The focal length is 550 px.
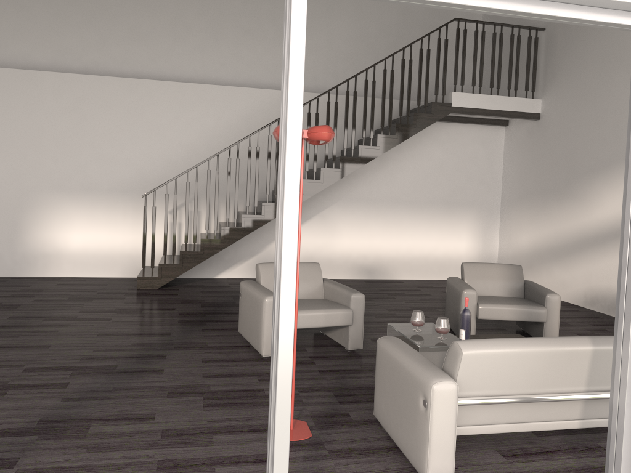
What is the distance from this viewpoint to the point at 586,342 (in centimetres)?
281

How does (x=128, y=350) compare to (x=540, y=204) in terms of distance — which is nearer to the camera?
(x=128, y=350)

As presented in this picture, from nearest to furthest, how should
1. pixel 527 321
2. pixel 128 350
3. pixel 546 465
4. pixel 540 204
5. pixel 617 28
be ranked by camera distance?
pixel 617 28, pixel 546 465, pixel 128 350, pixel 527 321, pixel 540 204

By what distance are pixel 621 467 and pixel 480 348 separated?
747 millimetres

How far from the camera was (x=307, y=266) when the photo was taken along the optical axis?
212 inches

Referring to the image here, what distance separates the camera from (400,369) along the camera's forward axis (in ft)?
9.76

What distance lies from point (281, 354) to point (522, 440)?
2034 millimetres

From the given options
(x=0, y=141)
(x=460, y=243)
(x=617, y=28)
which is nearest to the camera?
(x=617, y=28)

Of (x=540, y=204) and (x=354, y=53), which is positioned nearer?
(x=540, y=204)

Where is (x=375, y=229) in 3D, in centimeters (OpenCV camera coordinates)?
(100, 23, 908)

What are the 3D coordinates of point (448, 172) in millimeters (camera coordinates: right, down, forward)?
(2274, -727, 9308)

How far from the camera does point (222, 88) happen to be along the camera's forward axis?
8.45 m

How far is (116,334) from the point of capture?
5.15 m

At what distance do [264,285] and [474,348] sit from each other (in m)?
2.79

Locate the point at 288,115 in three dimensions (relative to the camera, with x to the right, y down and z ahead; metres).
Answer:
(-0.10, -0.35, 1.92)

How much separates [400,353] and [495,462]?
76 cm

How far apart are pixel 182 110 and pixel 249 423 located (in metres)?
6.02

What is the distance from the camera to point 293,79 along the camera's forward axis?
1.92 meters

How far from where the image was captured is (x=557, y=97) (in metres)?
8.12

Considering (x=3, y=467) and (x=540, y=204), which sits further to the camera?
(x=540, y=204)

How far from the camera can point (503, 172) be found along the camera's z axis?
31.2 feet

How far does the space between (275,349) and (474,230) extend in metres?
7.99

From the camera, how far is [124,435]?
3.08m
